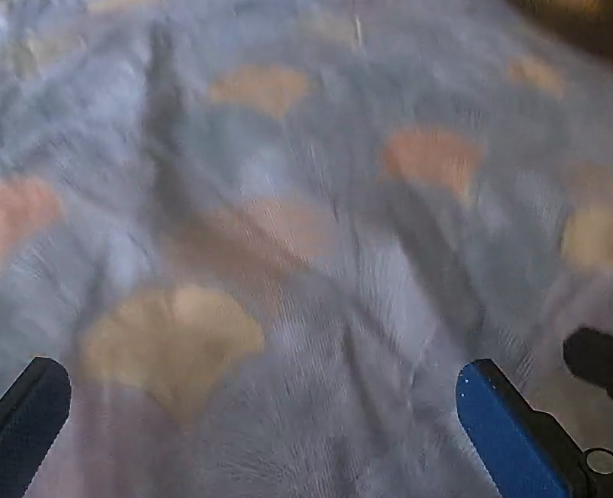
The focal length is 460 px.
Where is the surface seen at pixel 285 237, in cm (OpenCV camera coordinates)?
(-0.8, -0.4, 16.6)

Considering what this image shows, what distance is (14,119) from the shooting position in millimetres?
189

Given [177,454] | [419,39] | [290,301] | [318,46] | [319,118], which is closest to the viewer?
[177,454]

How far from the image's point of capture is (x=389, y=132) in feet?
0.70

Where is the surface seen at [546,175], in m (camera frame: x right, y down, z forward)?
(0.122, -0.035, 0.210)

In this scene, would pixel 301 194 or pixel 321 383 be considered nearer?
pixel 321 383

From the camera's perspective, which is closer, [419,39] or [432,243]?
[432,243]

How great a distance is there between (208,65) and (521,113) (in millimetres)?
180

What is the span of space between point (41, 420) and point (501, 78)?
11.64 inches

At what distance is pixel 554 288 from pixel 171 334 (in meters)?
0.14

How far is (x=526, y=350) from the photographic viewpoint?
0.15 metres

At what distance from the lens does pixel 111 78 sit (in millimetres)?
215

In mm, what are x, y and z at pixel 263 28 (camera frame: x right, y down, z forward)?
(-25, -137, 264)

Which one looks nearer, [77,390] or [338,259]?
[77,390]

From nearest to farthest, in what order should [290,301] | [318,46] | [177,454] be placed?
1. [177,454]
2. [290,301]
3. [318,46]

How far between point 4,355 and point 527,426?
0.14 meters

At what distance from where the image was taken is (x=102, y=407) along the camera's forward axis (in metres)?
0.12

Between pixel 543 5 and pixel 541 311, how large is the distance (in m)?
0.27

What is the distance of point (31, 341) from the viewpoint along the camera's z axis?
0.13 meters

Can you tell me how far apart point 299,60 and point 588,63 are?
0.842 ft

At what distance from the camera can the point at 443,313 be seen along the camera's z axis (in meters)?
0.15

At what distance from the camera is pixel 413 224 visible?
0.585 feet

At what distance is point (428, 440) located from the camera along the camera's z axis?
4.99 inches
